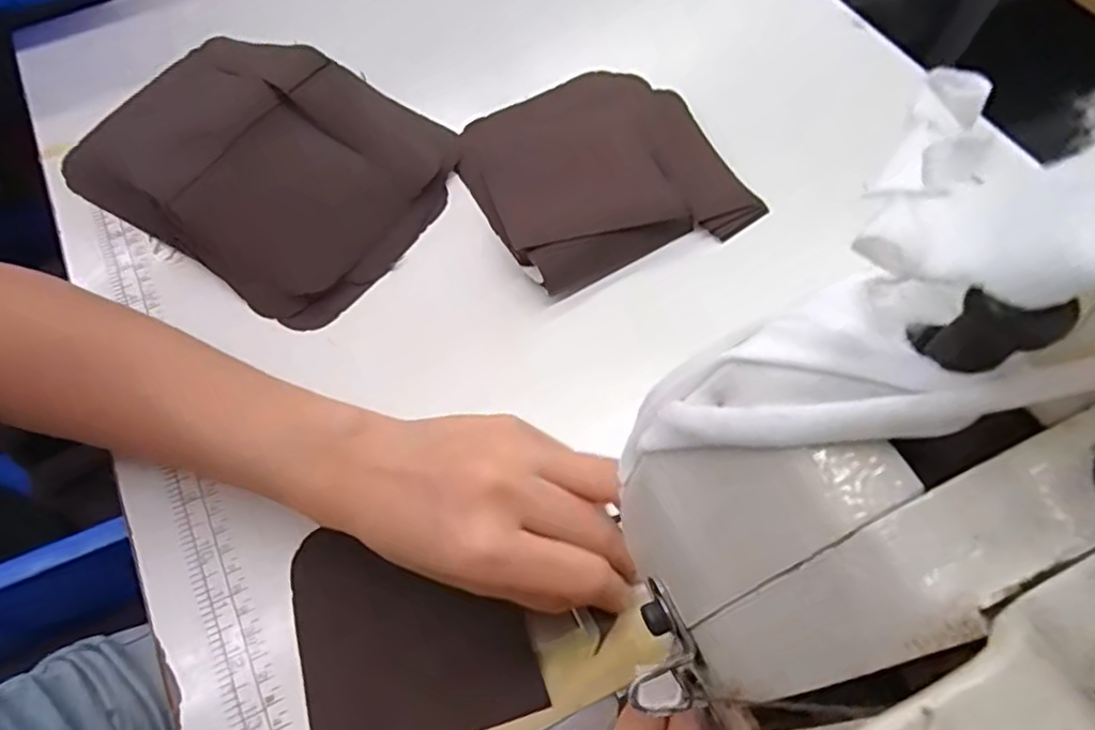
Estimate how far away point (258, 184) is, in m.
0.384
